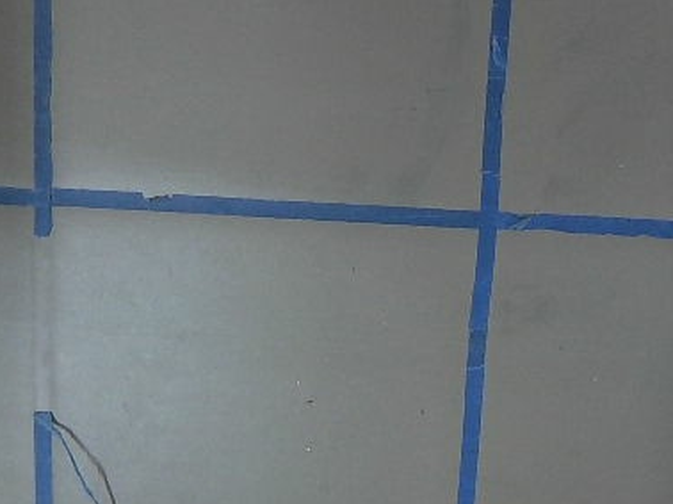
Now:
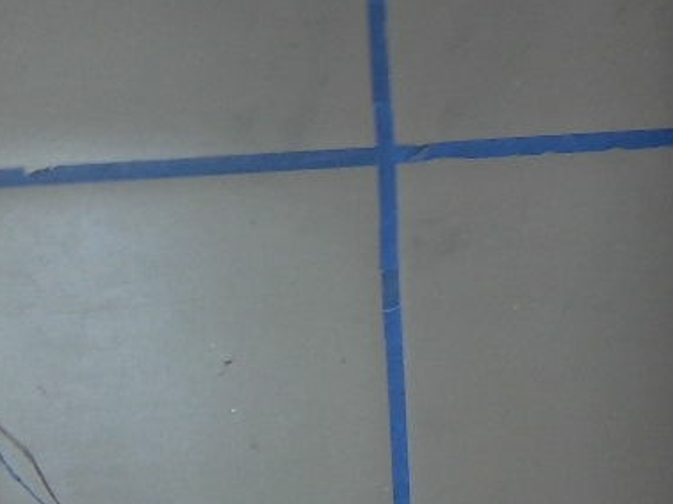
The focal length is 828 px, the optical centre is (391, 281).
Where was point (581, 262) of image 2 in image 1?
[662, 344]
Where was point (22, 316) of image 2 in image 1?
[118, 334]
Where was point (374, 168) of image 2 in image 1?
[476, 231]
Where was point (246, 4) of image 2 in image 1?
[376, 65]
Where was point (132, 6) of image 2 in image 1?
[270, 55]
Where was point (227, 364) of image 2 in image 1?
[307, 403]
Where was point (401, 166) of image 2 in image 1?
[501, 232]
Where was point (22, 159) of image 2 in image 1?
[142, 184]
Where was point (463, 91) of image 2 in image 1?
[569, 169]
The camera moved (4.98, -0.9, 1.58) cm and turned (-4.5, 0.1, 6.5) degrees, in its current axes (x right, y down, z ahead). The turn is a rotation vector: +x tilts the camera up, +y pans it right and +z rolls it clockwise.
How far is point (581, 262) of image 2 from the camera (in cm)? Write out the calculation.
Match in image 1: (662, 344)
Lens distortion: small
Without the rotation = (662, 344) rotated by (4.5, -0.1, -6.5) degrees = (662, 248)
Parallax in x = 662 - 581 = 81 px
Pixels from centre = 662 - 391 = 271 px
Depth = (focal length * move right - pixels from centre * move ahead) / parallax = (828 * 4.98 - 271 * 1.58) / 81 = (4123.44 - 428.18) / 81 = 3695.26 / 81 = 45.6 cm
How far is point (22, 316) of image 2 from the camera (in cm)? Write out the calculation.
Match in image 1: (118, 334)
Lens distortion: small
Without the rotation = (118, 334) rotated by (4.5, -0.1, -6.5) degrees = (121, 300)
Parallax in x = 121 - 22 = 99 px
Pixels from centre = 121 - 391 = -270 px
Depth = (focal length * move right - pixels from centre * move ahead) / parallax = (828 * 4.98 - (-270) * 1.58) / 99 = (4123.44 - (-426.6)) / 99 = 4550.04 / 99 = 46.0 cm
